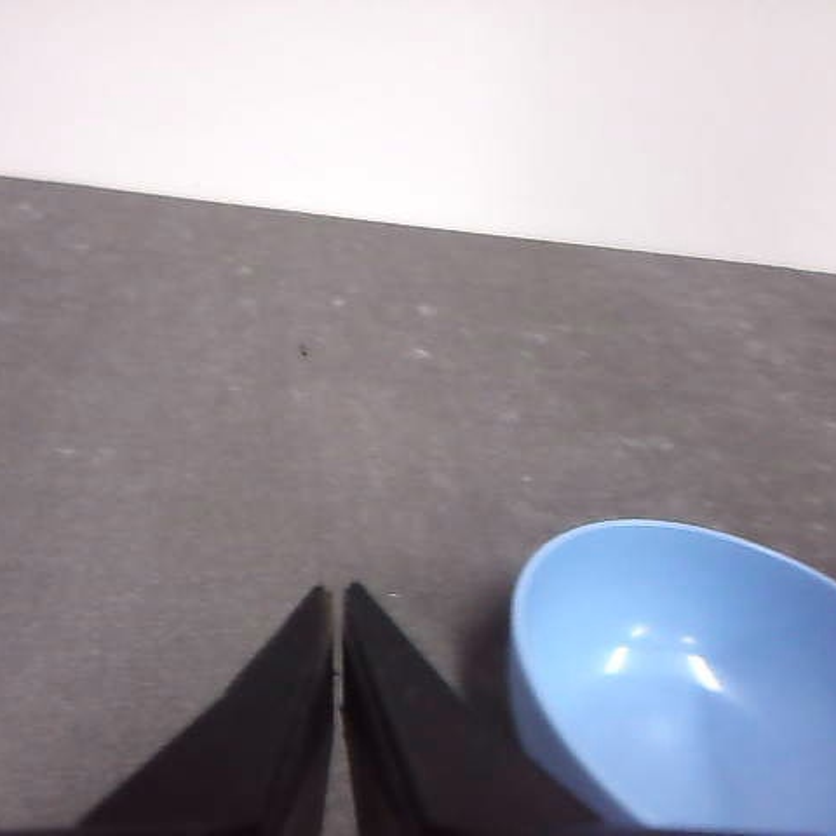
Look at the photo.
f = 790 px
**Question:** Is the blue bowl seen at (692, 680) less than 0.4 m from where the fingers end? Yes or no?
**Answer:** yes

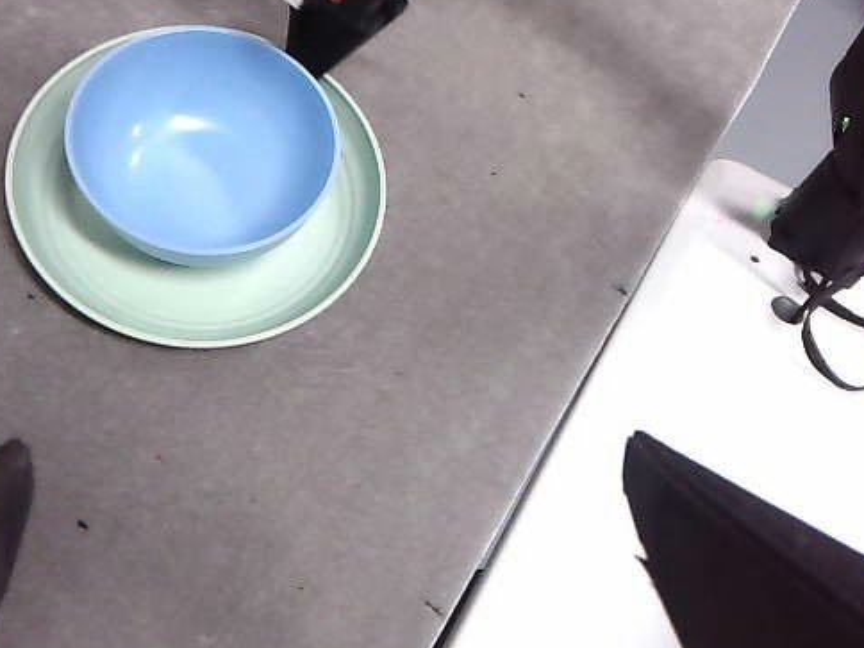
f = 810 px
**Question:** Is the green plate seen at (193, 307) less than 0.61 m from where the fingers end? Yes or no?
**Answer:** yes

